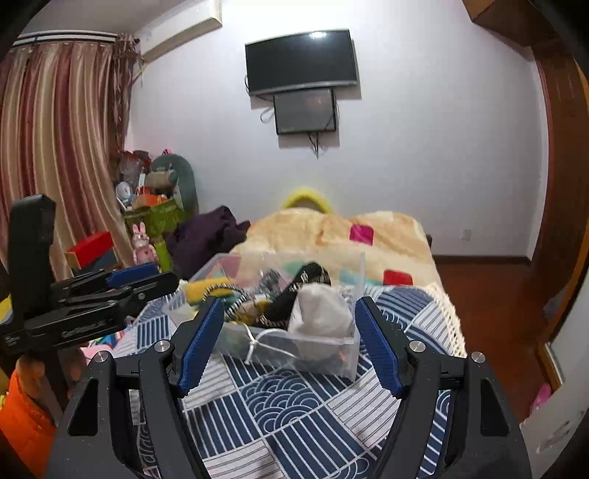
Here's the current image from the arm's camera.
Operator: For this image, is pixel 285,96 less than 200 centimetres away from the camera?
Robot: Yes
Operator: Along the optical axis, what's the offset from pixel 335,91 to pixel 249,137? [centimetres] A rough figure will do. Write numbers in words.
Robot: Twenty-eight centimetres
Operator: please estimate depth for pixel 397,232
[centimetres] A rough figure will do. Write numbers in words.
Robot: Seventy-five centimetres
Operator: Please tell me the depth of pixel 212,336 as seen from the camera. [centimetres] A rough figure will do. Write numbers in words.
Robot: Ten centimetres
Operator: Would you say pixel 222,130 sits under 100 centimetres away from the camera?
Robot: No
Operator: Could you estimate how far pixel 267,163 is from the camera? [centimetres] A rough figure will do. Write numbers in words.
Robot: One hundred fifty-six centimetres
